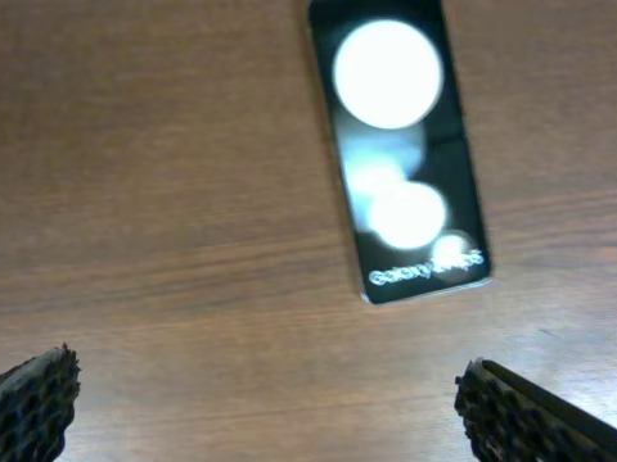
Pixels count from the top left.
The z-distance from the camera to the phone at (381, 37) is 8.6 inches.
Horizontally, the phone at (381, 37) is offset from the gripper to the right.
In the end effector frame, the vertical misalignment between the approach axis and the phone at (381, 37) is 2.7 inches up.
